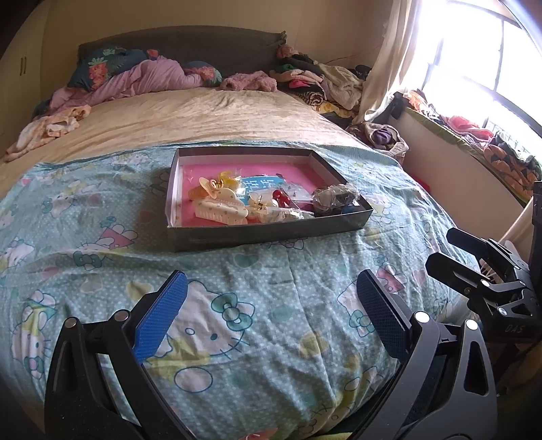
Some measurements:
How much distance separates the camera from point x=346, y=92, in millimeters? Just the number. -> 1497
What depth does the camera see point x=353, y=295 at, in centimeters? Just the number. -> 23.2
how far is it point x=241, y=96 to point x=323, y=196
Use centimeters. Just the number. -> 106.7
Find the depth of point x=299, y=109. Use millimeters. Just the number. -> 994
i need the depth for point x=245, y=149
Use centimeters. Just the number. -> 41.5
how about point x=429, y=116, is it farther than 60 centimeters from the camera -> Yep
